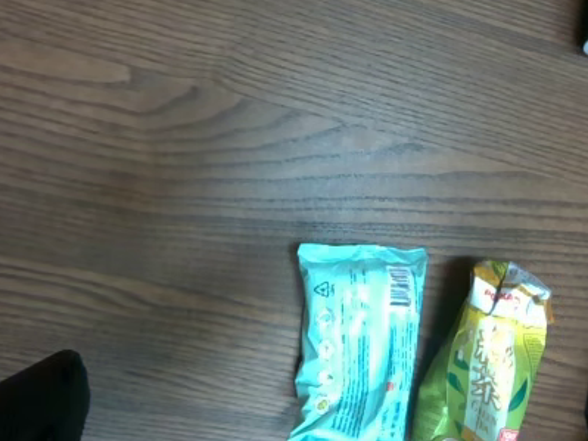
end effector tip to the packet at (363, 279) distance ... 195 mm
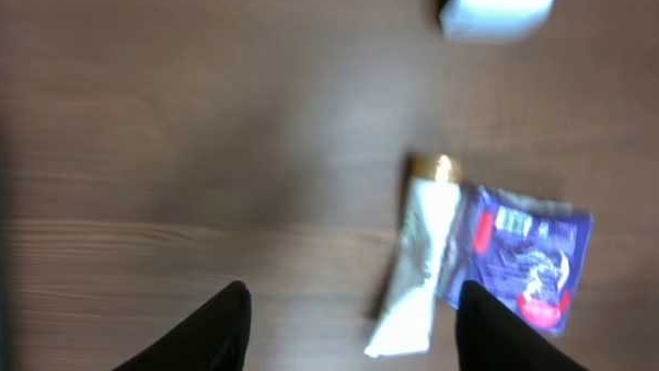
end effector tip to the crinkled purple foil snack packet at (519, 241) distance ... 292 mm
